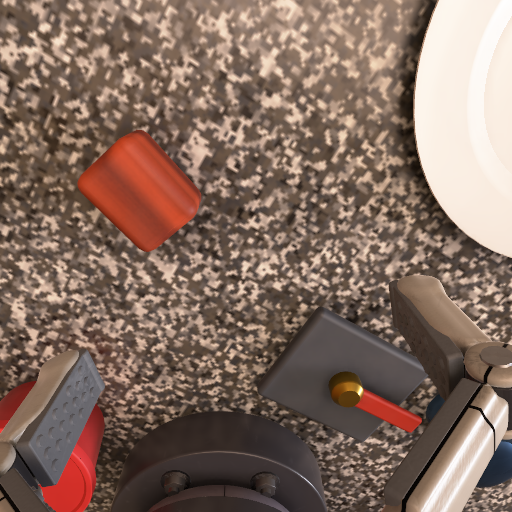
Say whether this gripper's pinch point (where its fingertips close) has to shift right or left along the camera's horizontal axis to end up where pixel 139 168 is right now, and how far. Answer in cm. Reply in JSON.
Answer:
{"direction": "left", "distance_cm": 6.5}

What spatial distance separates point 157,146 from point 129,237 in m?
0.063

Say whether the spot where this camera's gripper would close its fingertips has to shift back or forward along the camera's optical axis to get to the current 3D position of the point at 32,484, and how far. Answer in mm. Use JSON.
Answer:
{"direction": "back", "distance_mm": 31}

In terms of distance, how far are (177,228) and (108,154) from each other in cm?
6.0

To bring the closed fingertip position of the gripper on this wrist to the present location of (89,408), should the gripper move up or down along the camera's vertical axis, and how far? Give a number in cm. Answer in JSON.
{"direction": "down", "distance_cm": 2.1}

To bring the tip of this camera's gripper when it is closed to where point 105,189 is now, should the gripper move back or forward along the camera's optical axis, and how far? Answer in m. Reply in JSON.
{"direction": "forward", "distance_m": 0.125}

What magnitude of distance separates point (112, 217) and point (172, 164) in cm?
5.3

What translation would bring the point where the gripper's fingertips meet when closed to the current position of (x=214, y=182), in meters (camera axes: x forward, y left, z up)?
(0.170, 0.025, 0.077)

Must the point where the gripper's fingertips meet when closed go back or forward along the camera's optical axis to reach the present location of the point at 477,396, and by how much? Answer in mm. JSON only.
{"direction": "back", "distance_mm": 50}

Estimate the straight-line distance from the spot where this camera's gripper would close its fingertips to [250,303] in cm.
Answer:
21.2

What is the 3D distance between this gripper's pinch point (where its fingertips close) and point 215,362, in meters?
0.247

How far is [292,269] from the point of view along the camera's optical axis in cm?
32.7

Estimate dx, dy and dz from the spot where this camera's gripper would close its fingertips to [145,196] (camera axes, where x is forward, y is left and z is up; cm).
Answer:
(12.7, 6.3, 6.1)

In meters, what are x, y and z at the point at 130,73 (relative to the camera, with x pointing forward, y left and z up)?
(0.267, 0.081, 0.118)

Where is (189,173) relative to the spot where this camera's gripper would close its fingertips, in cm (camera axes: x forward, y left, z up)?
(16.7, 4.2, 8.3)

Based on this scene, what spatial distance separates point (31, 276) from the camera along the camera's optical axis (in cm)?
32.4

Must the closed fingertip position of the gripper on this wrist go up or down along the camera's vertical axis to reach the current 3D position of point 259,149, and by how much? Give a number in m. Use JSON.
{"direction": "up", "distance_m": 0.098}

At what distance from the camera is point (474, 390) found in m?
0.078

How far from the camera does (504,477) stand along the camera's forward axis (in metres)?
0.339

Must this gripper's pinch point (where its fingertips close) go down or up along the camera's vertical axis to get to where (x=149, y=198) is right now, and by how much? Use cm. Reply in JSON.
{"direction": "up", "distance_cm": 5.9}
